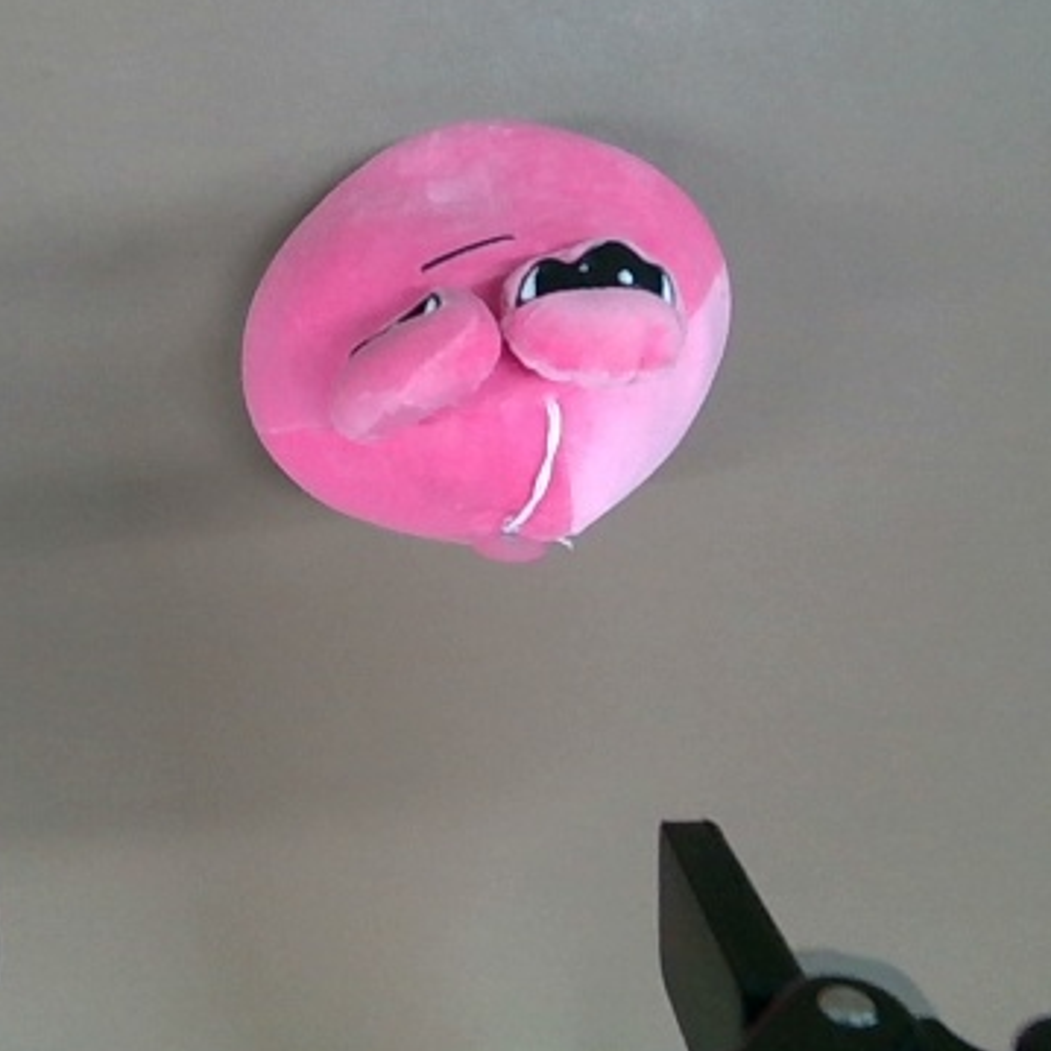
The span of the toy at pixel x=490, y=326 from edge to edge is 168 millimeters.
